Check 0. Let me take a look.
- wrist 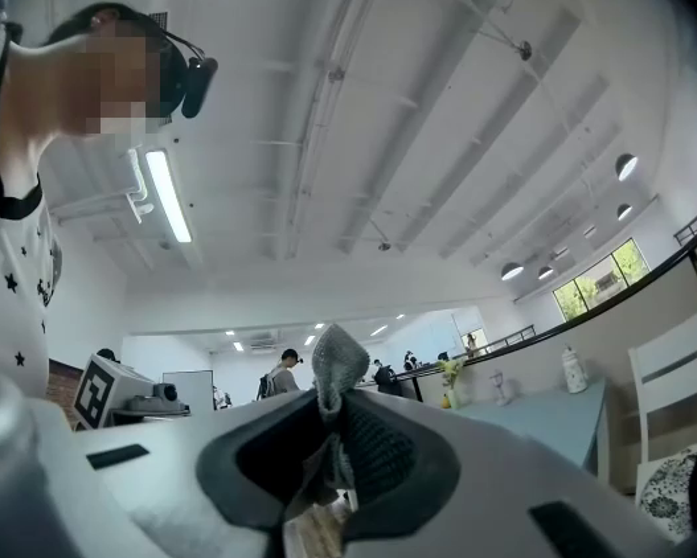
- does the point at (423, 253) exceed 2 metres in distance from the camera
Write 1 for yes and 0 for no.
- 1
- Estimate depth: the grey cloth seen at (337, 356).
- About 0.10 metres
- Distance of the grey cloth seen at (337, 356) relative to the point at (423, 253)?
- About 5.15 metres
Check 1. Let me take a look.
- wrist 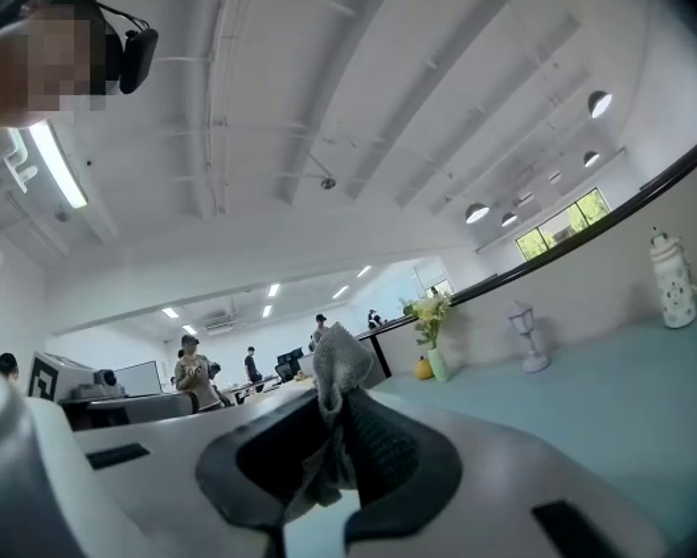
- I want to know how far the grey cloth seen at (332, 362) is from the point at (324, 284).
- About 5.26 metres
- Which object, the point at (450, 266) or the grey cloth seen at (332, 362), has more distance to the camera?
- The point at (450, 266)
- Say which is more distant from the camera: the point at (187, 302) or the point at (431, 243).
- The point at (431, 243)
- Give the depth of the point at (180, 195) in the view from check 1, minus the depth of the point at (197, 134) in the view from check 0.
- 0.57 metres
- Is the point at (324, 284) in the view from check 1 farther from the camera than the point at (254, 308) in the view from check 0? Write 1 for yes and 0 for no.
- 1
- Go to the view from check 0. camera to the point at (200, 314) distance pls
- About 2.55 metres
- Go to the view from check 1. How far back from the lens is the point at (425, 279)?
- About 5.26 metres
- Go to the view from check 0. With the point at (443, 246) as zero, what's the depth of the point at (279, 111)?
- About -3.34 metres
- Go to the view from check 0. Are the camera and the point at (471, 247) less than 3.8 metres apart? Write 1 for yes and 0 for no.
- 0
